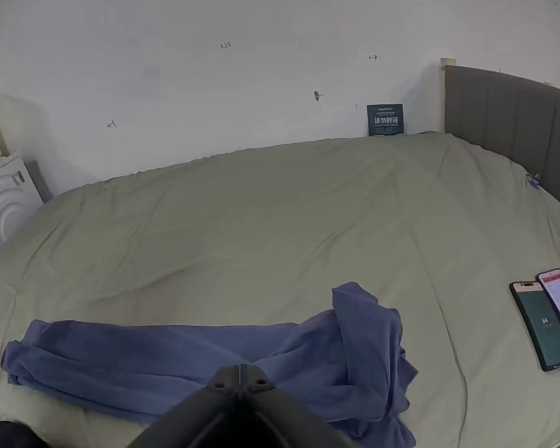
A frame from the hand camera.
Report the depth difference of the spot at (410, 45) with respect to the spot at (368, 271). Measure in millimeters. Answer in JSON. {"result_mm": 550}
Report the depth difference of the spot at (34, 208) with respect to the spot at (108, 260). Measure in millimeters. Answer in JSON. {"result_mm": 566}
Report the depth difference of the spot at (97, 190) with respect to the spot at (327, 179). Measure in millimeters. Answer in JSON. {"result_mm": 293}
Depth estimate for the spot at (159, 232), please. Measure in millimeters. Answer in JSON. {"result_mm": 616}
